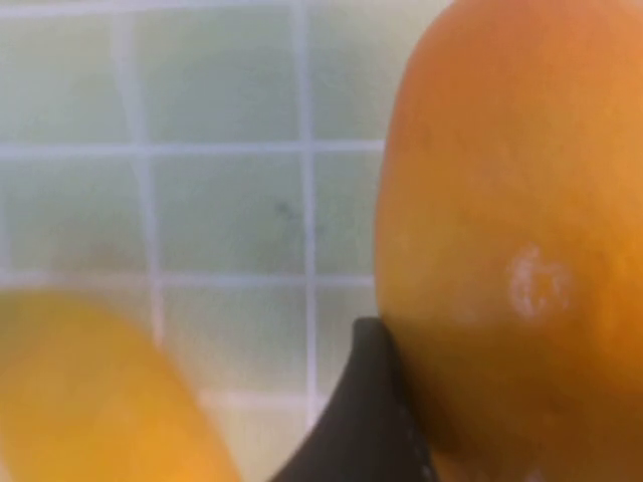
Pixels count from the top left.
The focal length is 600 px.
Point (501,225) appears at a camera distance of eight centimetres.
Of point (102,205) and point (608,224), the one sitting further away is point (102,205).
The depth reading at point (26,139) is eighteen centimetres.
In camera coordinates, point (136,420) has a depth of nineteen centimetres.
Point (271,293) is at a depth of nineteen centimetres.
